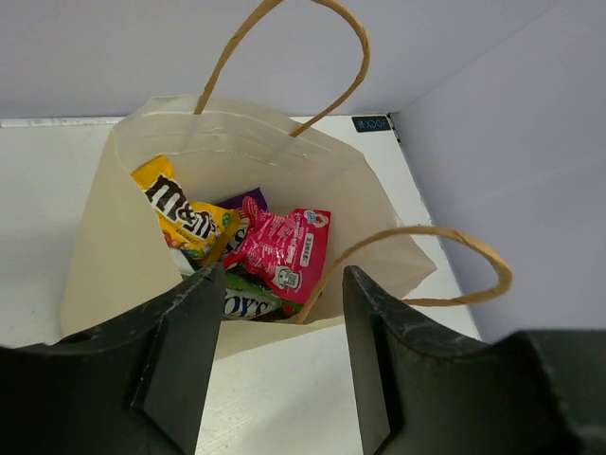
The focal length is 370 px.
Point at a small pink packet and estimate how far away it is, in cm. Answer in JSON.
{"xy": [282, 248], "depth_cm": 31.5}
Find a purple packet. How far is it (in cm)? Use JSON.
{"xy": [234, 203], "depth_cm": 34.1}
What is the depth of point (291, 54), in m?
0.464
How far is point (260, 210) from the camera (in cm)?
32.1
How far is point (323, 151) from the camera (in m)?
0.302
